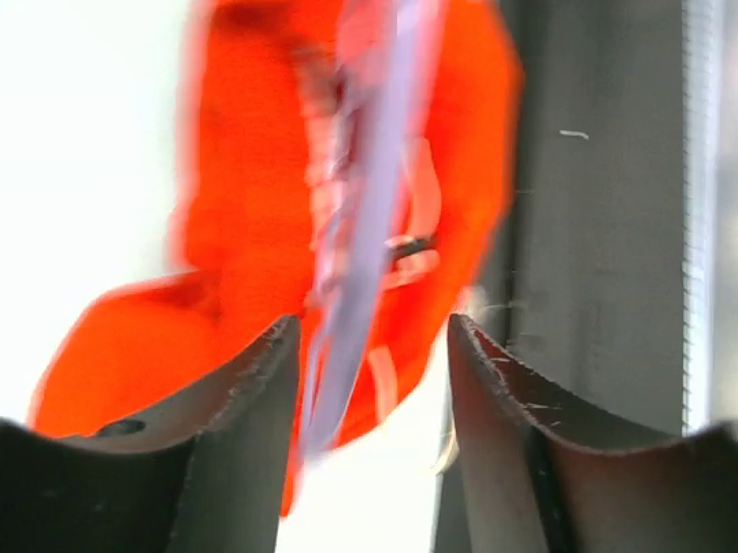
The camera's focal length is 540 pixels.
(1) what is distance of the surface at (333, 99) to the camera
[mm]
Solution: approx. 320 mm
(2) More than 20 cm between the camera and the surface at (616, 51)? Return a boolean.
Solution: true
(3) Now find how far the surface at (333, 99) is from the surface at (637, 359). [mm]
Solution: approx. 260 mm
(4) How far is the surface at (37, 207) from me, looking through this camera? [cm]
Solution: approx. 36.8 cm
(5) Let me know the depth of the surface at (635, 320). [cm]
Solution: approx. 35.6 cm
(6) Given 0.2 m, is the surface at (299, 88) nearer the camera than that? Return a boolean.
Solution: false
